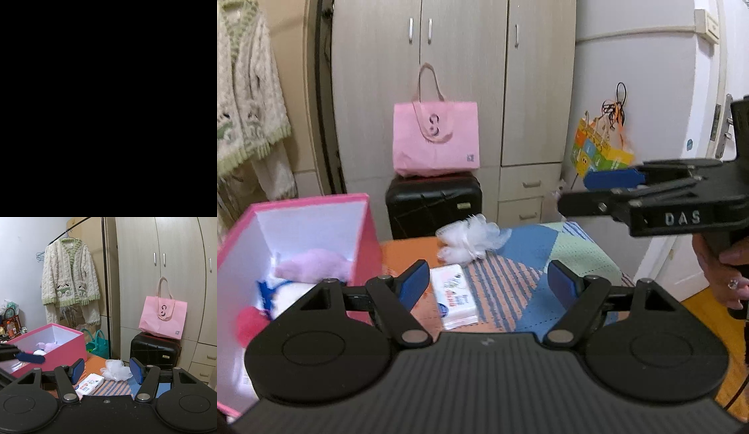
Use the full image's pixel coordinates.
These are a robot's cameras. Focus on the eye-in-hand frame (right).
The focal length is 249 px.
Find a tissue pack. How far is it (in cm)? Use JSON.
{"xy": [453, 296], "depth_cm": 28.3}
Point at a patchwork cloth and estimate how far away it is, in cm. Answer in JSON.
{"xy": [536, 253], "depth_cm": 39.3}
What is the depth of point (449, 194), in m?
0.88
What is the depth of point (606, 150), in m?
0.76
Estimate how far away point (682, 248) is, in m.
0.73
